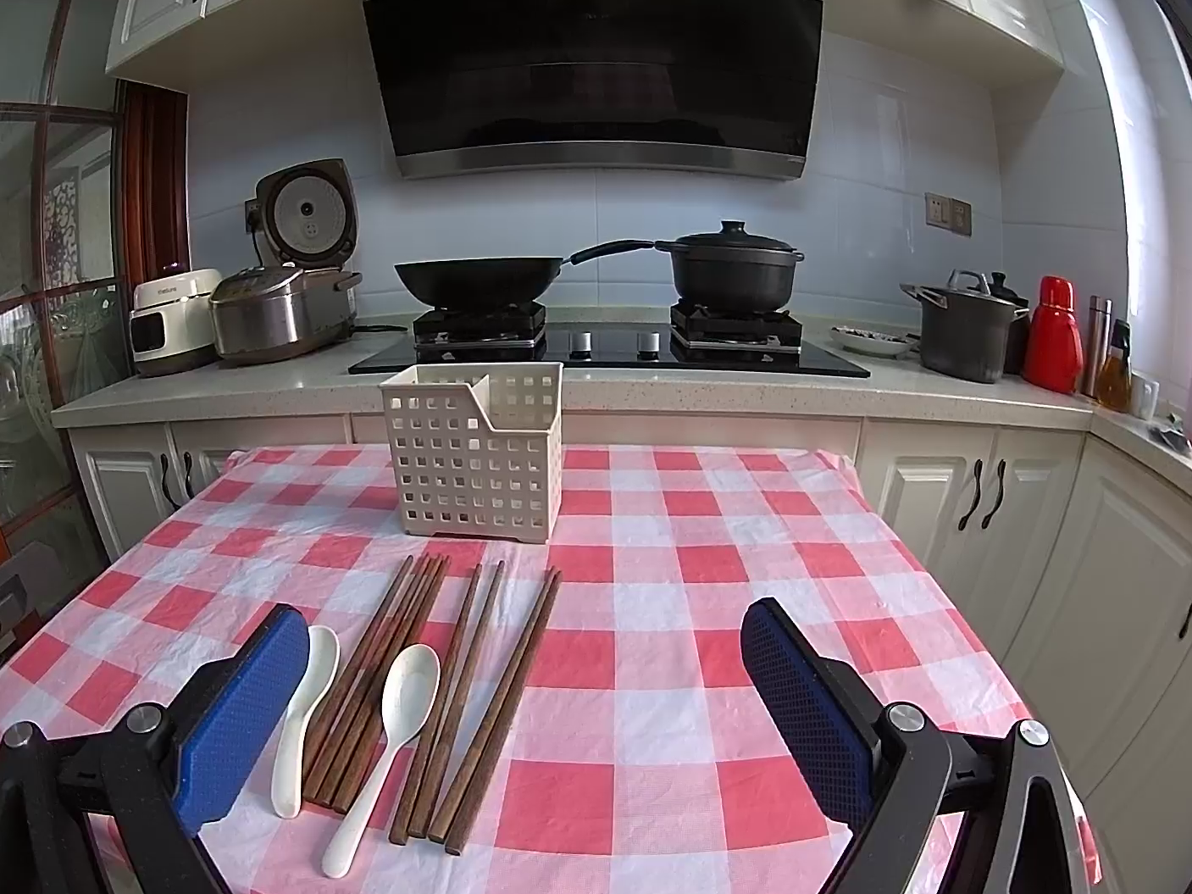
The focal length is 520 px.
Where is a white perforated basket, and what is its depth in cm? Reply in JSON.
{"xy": [472, 433], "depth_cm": 43.4}
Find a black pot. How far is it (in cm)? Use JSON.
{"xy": [967, 333], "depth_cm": 64.4}
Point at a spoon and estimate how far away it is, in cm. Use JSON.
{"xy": [321, 643], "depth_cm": 32.4}
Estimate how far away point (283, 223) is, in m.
1.079
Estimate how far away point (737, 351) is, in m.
0.807
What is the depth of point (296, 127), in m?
1.070
